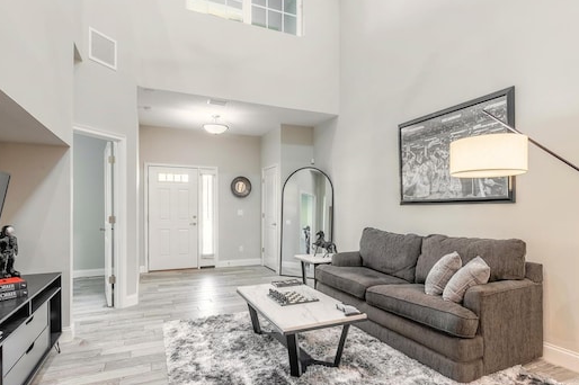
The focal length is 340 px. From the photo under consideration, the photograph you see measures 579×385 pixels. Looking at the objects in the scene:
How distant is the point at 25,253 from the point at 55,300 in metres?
0.49

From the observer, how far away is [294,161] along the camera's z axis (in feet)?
20.4

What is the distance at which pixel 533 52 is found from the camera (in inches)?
108

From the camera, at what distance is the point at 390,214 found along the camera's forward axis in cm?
432

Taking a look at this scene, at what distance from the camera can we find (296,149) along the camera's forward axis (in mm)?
6247

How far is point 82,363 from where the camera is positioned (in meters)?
2.59

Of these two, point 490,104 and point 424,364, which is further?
point 490,104

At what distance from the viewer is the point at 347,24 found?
5361mm

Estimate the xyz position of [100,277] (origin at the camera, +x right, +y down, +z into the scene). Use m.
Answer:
(-3.28, 1.49, 5.84)

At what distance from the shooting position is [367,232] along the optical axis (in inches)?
167

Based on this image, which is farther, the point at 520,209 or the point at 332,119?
the point at 332,119

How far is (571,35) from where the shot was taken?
2.51 meters

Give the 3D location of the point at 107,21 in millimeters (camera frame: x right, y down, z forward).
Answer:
(-2022, -1893, 3877)

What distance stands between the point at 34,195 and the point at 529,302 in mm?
4174

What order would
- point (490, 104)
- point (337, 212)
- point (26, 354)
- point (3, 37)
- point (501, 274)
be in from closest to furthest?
point (3, 37)
point (26, 354)
point (501, 274)
point (490, 104)
point (337, 212)

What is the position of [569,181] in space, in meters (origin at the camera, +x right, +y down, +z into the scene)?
(2.09, -0.08, 2.46)

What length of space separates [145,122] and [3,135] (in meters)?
3.43

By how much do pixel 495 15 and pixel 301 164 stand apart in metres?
3.75

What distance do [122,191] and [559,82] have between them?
4.43 meters

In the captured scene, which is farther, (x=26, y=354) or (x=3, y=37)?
(x=26, y=354)

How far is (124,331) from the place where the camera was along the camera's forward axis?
3258 mm

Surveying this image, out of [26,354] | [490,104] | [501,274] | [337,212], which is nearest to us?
[26,354]

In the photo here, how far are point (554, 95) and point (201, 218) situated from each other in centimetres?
569
